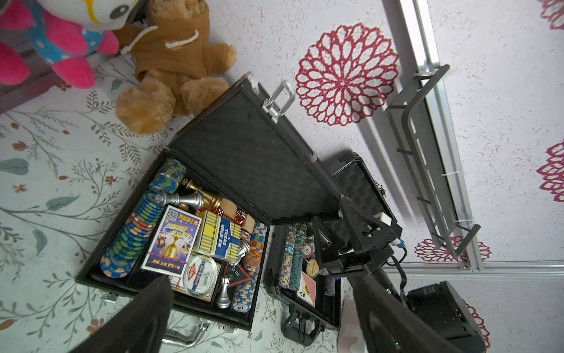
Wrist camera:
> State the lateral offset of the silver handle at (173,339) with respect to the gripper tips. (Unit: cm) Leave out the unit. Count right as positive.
-14.6
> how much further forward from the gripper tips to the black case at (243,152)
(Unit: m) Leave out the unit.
0.231
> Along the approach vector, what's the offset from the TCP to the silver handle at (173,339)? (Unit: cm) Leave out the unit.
10.2
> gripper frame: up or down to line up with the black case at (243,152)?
down
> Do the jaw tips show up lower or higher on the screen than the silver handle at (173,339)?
higher
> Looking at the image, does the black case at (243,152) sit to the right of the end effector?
nope
